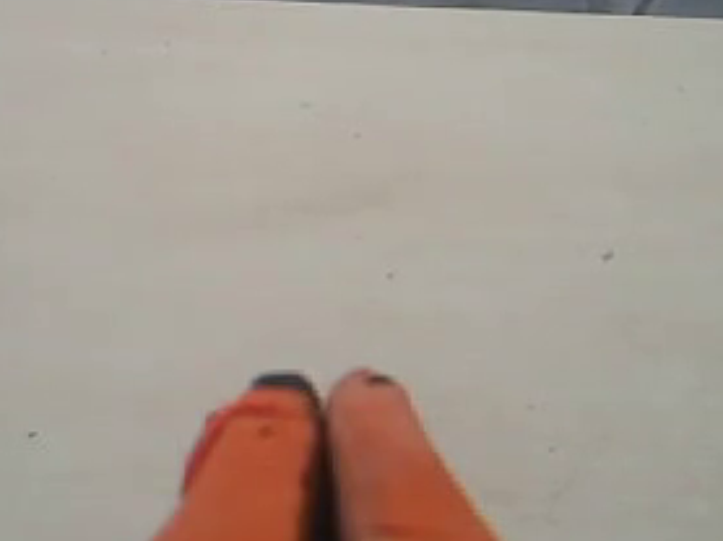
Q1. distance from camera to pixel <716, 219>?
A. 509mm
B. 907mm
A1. A

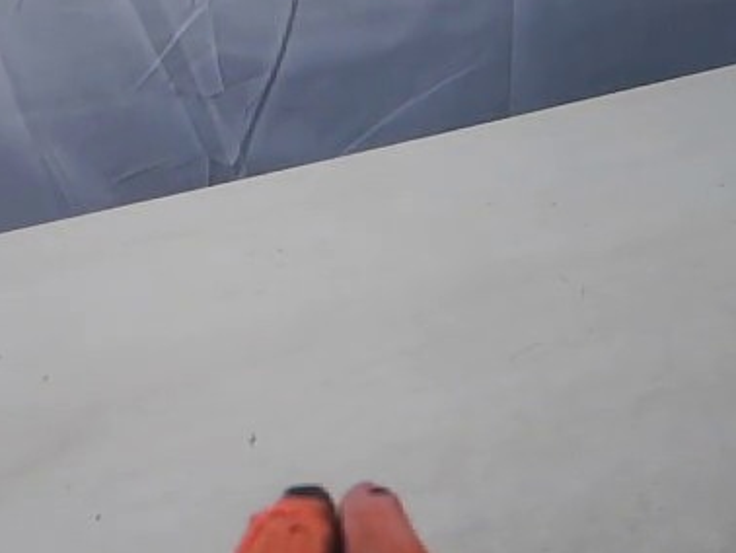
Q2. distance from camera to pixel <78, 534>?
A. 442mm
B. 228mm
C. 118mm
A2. A

